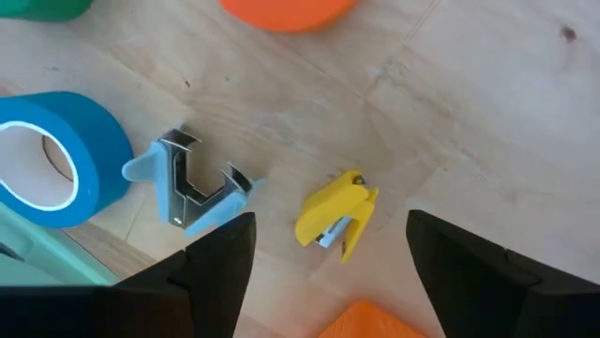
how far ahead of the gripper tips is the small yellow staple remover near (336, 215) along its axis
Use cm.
Estimated 2.3 cm.
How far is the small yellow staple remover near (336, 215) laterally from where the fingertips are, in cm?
Should be 0.5 cm to the right.
